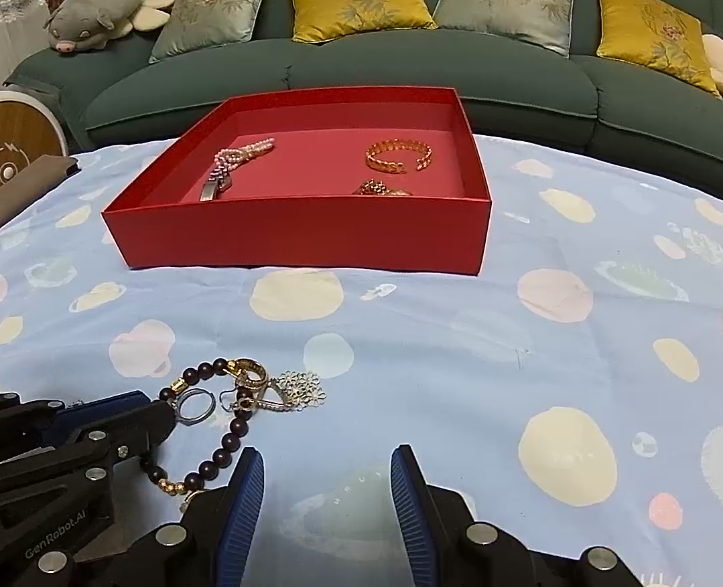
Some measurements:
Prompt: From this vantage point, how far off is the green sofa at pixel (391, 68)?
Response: about 32.6 inches

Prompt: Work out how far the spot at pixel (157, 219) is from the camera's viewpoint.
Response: about 9.1 inches

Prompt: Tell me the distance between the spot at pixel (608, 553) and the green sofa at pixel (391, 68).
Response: about 37.4 inches

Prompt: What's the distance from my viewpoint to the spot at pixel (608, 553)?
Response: about 2.4 inches

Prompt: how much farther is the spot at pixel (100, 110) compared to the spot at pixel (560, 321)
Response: about 31.0 inches

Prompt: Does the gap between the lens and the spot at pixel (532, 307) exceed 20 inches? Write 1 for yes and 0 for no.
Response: 0

